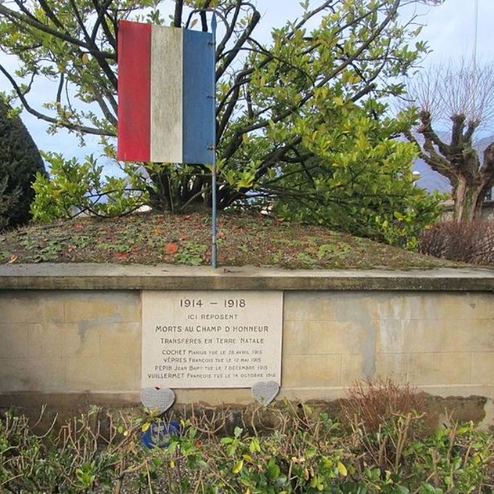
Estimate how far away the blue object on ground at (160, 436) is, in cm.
281.9
